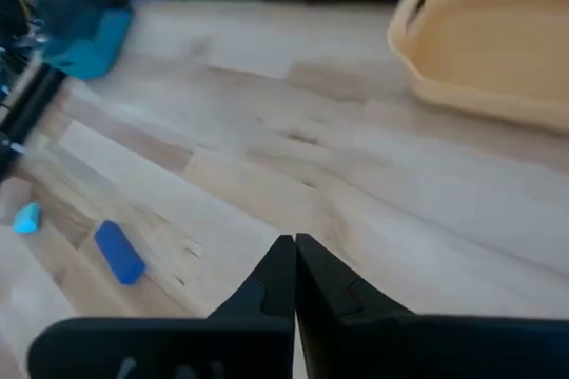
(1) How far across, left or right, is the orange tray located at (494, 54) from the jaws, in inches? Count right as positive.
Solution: 6.2
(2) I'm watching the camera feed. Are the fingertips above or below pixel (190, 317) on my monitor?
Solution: above
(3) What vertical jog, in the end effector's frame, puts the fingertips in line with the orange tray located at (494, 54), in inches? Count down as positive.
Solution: -2.5
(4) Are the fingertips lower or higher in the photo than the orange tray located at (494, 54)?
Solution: lower
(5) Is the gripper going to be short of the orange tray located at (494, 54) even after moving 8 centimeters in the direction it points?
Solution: yes
